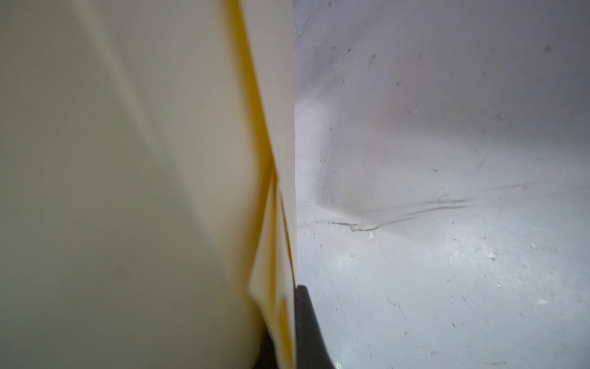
Out of the spot at pixel (459, 212) and the spot at pixel (323, 28), which one is the farther away?
the spot at pixel (323, 28)

farther from camera: the spot at pixel (293, 351) than the spot at pixel (329, 148)? (Y/N)
N

The spot at pixel (466, 34) closer than 20 cm to the lens? (Y/N)
Y

Next: the spot at pixel (469, 51) or the spot at pixel (339, 25), which is closer to the camera?
the spot at pixel (469, 51)

